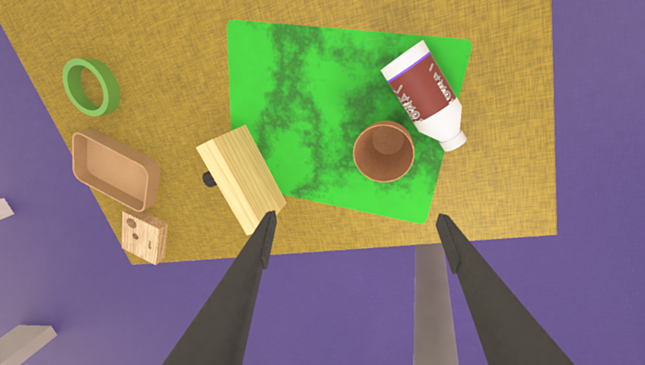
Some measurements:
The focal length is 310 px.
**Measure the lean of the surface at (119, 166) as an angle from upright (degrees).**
90

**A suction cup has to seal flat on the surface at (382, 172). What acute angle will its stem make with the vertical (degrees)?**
84

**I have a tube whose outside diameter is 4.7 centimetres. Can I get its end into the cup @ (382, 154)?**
yep

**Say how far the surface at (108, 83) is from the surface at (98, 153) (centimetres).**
16.3

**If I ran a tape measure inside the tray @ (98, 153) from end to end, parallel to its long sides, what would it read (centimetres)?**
16.2

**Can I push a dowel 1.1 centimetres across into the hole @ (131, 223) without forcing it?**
yep

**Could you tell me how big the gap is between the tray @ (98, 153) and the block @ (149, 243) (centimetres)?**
2.2

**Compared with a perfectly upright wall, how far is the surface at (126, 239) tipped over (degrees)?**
90

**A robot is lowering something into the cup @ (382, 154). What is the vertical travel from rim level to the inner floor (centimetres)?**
7.1

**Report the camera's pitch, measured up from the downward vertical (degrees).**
28

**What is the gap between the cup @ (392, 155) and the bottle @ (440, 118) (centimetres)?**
1.2

